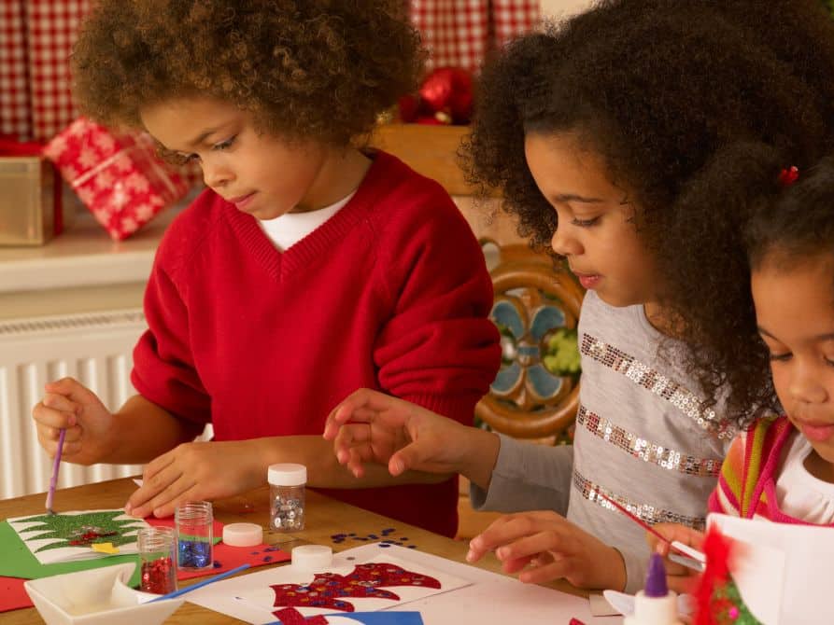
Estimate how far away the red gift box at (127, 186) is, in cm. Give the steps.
Edges: (75, 119), (156, 217)
Actual size ≈ 13.2 cm
Size in the image = √((156 - 75)² + (217 - 119)²) = 127 px
Focal length ≈ 3340 px
Depth = focal length × actual size / size in the image = 3340 × 13.2 / 127 = 347.1 cm
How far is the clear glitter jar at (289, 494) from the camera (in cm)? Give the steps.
Edges: (285, 463), (285, 533)
Actual size ≈ 4.7 cm
Size in the image = 533 - 463 = 70 px
Depth = focal length × actual size / size in the image = 3340 × 4.7 / 70 = 224.3 cm
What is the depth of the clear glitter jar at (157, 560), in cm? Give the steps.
Edges: (156, 526), (158, 594)
Actual size ≈ 4.2 cm
Size in the image = √((158 - 156)² + (594 - 526)²) = 68 px
Depth = focal length × actual size / size in the image = 3340 × 4.2 / 68 = 206.3 cm
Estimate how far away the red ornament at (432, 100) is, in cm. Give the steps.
Edges: (399, 103), (474, 103)
Actual size ≈ 7.7 cm
Size in the image = 474 - 399 = 75 px
Depth = focal length × actual size / size in the image = 3340 × 7.7 / 75 = 342.9 cm
